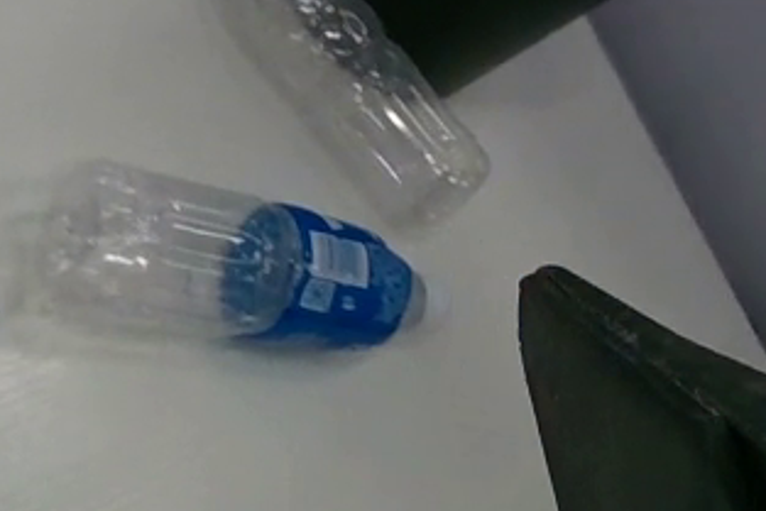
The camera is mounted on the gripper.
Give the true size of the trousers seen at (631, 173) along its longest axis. I don't see the trousers anywhere in the frame.
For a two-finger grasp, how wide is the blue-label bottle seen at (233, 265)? The blue-label bottle seen at (233, 265): about 2.7 inches.
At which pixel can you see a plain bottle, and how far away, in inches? (348, 52), 20.0 inches
